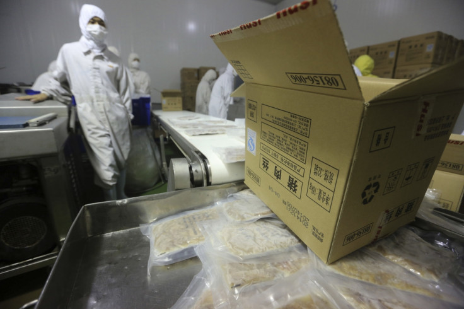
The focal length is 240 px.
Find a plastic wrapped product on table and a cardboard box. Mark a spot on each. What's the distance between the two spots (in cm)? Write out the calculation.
Plastic wrapped product on table: at (416, 254), depth ≈ 56.3 cm
Cardboard box: at (422, 49), depth ≈ 194.3 cm
Offset across the image ≈ 154.0 cm
Depth offset = 194.3 - 56.3 = 138.0 cm
Total distance = sqrt(offset across the image^2 + depth offset^2) = sqrt(154.0^2 + 138.0^2) = 206.8 cm
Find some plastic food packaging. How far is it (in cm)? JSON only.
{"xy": [246, 274], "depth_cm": 52.9}
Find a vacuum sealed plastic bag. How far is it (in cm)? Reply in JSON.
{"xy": [249, 238], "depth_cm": 60.4}
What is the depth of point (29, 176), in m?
1.02
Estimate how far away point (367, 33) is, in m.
2.64
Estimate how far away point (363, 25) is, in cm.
267.5
